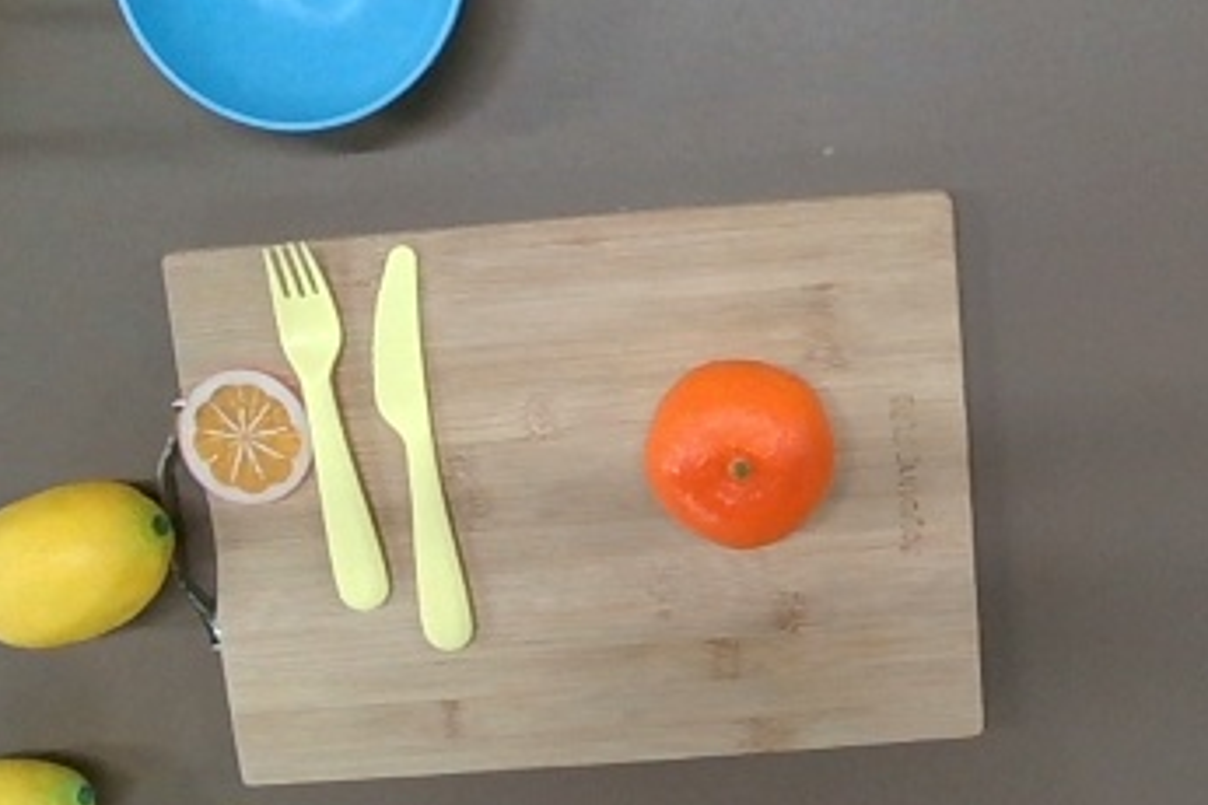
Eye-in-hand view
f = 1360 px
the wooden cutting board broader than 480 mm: no
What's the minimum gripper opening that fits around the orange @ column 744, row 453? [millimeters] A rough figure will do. about 72 mm
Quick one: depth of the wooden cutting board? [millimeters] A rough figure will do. about 589 mm
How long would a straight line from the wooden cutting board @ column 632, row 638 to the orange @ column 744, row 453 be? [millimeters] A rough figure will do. about 122 mm
